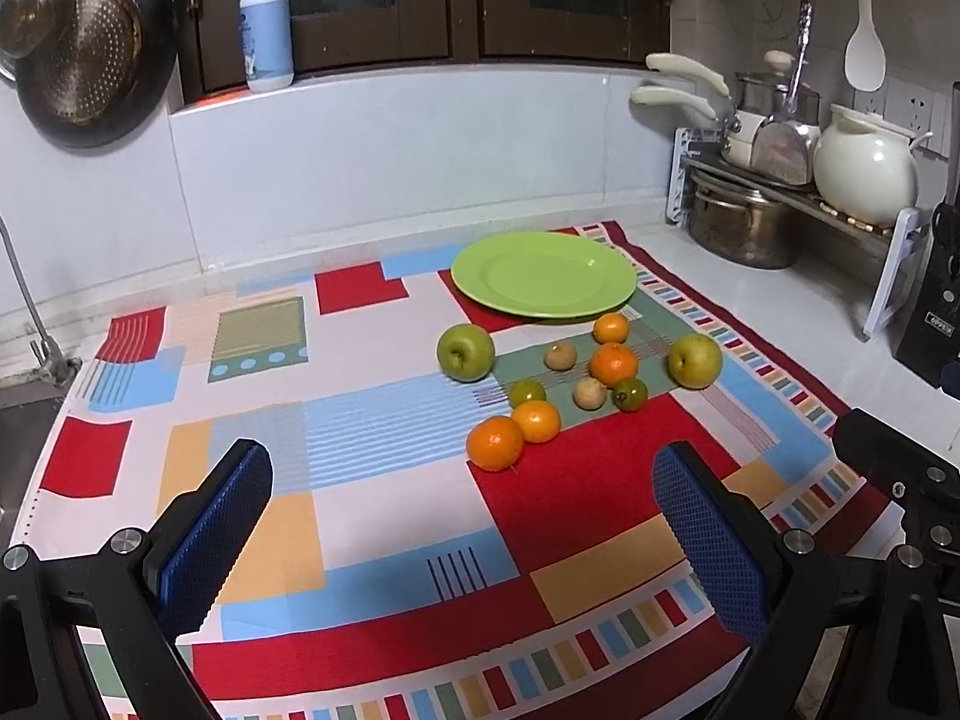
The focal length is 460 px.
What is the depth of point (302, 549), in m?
0.26
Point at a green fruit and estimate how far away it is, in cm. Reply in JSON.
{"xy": [628, 393], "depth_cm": 34.8}
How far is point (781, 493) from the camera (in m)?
0.26
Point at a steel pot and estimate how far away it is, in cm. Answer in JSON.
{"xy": [737, 222], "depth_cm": 56.6}
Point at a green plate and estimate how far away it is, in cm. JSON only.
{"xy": [527, 274], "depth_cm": 56.4}
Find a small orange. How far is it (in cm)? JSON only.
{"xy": [494, 444], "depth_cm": 29.8}
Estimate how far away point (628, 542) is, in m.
0.25
